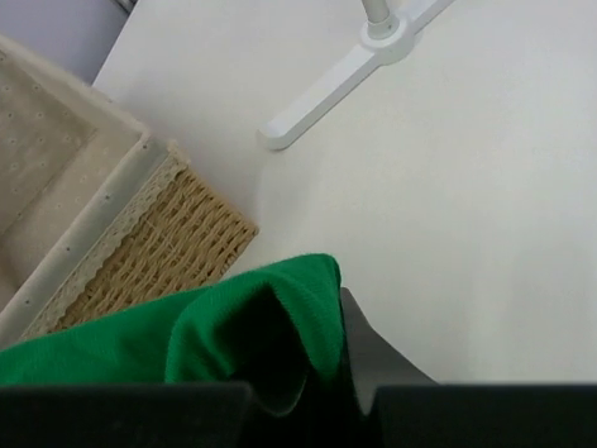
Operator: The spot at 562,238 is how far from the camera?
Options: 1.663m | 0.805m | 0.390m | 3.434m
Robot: 0.390m
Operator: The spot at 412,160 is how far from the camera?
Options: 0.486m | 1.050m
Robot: 0.486m
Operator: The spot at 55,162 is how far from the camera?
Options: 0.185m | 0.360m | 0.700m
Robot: 0.700m
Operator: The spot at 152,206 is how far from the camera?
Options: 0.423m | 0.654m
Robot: 0.423m
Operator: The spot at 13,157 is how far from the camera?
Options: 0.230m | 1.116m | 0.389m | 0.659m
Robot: 0.659m
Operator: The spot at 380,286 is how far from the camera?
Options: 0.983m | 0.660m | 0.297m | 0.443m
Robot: 0.443m
